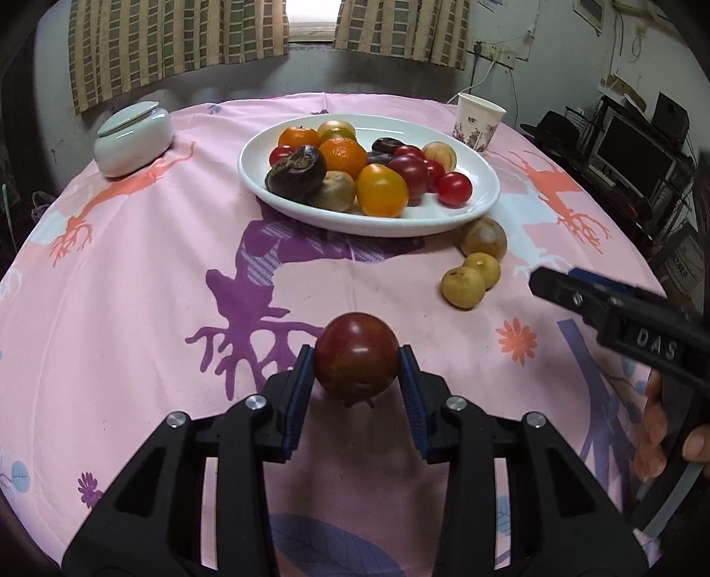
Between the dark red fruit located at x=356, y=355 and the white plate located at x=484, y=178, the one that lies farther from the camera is the white plate.
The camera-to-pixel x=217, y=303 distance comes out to 6 inches.
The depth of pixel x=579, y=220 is 10 inches.
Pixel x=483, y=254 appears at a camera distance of 7 inches.
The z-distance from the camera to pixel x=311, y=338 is 6 inches.
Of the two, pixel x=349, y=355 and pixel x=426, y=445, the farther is pixel x=349, y=355.
